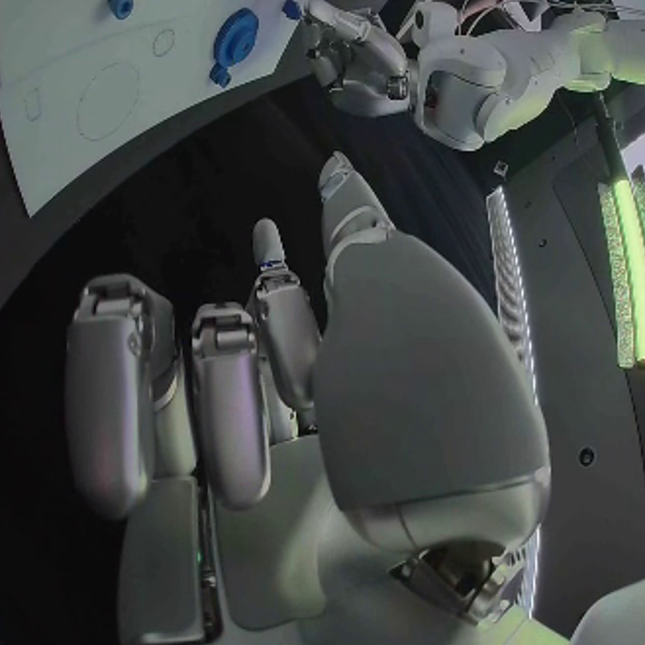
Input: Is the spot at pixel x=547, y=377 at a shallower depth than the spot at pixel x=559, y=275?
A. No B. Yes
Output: B
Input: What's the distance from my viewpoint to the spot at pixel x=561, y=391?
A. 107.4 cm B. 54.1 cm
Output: A
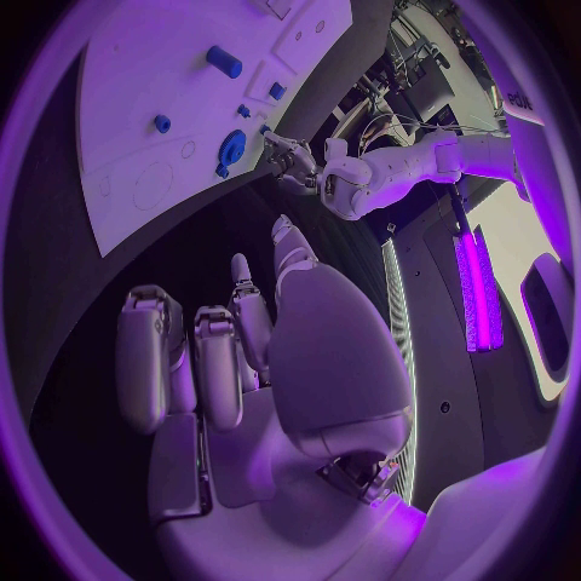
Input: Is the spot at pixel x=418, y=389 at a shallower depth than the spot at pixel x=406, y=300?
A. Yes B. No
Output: A
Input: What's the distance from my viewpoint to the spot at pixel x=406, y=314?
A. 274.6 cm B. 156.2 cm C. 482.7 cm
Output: B
